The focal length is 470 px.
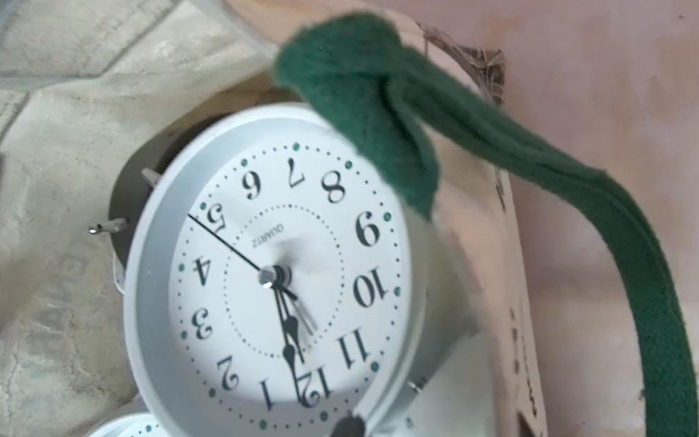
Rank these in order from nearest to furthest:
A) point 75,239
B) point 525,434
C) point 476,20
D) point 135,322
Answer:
1. point 525,434
2. point 135,322
3. point 75,239
4. point 476,20

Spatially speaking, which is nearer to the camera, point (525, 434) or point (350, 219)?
point (525, 434)

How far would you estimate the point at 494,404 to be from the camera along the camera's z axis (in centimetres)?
8.2

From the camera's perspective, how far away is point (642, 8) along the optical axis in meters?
0.230

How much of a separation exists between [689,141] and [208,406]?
9.44 inches

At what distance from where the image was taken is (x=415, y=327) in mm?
127

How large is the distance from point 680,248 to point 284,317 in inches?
7.77

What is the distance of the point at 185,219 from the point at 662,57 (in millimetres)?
240

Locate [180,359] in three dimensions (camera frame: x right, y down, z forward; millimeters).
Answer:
(-52, 41, 169)

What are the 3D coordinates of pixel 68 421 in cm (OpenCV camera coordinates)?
(-13.5, 9.2, 27.1)

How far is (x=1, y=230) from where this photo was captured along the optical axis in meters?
0.239

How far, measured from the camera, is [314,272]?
0.152 meters

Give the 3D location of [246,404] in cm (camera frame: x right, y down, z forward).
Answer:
(-3.0, 5.2, 15.8)

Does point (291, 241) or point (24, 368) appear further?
point (24, 368)

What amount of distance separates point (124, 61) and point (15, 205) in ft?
0.329

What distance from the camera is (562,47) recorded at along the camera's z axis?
26.0 cm

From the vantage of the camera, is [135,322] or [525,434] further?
[135,322]

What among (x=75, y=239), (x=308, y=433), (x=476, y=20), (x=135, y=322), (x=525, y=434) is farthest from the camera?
(x=476, y=20)

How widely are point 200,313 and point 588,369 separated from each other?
0.200 meters

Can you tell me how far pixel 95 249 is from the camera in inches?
9.83

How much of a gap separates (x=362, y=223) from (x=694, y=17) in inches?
8.35

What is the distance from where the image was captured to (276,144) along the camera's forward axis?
159 millimetres

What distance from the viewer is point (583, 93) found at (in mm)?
252
